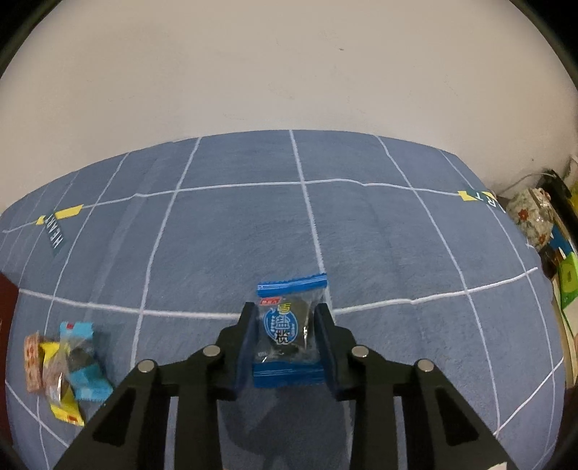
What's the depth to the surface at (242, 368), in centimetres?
7.3 centimetres.
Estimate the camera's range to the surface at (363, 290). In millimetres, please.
138 millimetres.
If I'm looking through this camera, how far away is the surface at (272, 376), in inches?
3.7 inches.
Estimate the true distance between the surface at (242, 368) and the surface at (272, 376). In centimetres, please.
3.0 centimetres.
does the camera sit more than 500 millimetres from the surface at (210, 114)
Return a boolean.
False
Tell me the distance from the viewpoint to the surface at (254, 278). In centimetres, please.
14.3 centimetres.
